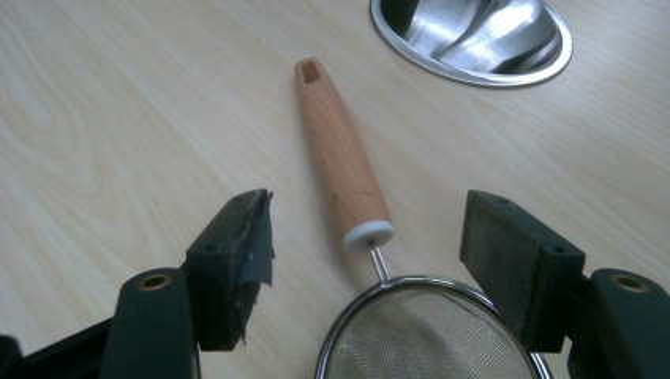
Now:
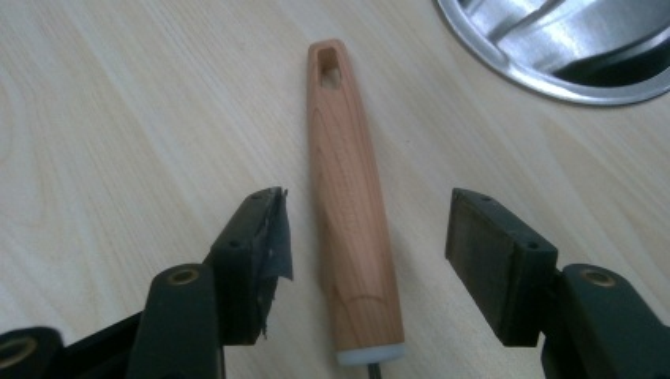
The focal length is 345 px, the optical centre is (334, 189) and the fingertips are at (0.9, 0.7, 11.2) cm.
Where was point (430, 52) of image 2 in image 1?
[382, 65]
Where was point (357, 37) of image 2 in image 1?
[328, 60]
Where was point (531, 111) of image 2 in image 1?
[463, 94]
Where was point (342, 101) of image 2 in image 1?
[324, 90]
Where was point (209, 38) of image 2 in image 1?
[220, 69]
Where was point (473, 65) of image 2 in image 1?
[414, 70]
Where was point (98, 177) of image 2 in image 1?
[144, 161]
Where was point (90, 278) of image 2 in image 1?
[142, 230]
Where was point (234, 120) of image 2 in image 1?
[245, 117]
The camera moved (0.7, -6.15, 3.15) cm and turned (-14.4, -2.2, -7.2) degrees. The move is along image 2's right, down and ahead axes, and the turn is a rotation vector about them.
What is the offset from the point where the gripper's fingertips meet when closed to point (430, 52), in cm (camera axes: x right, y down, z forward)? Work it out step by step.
In image 1: (382, 65)
Lens distortion: small
With the camera's turn undone = (382, 65) rotated by (14.4, 2.2, 7.2) degrees = (426, -37)
Parallax in y = -37 - 52 = -89 px
Pixels from centre = -37 - 189 = -226 px
Depth = (focal length * move down - pixels from centre * move ahead) / parallax = (345 * (-6.15) - (-226) * 3.15) / (-89) = (-2121.75 - (-711.9)) / (-89) = -1409.85 / (-89) = 15.8 cm
Right of the camera = (x - centre x) * depth / focal length = (430 - 334) * 15.8 / 345 = 4.4 cm
Down from the camera = (y - centre y) * depth / focal length = (52 - 189) * 15.8 / 345 = -6.3 cm
Offset = (right, down, depth) - fingertips = (4.4, -6.3, 15.8) - (0.9, 0.7, 11.2) = (3.5, -7.0, 4.6) cm
Would the fingertips close on that exact spot? no
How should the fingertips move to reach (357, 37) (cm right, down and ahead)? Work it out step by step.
In image 1: (328, 60)
Lens distortion: small
With the camera's turn undone = (328, 60) rotated by (14.4, 2.2, 7.2) degrees = (366, -50)
Parallax in y = -50 - 37 = -87 px
Pixels from centre = -50 - 189 = -239 px
Depth = (focal length * move down - pixels from centre * move ahead) / parallax = (345 * (-6.15) - (-239) * 3.15) / (-87) = (-2121.75 - (-752.85)) / (-87) = -1368.9 / (-87) = 15.7 cm
Right of the camera = (x - centre x) * depth / focal length = (357 - 334) * 15.7 / 345 = 1.0 cm
Down from the camera = (y - centre y) * depth / focal length = (37 - 189) * 15.7 / 345 = -6.9 cm
Offset = (right, down, depth) - fingertips = (1.0, -6.9, 15.7) - (0.9, 0.7, 11.2) = (0.1, -7.6, 4.5) cm
Would the fingertips close on that exact spot? no
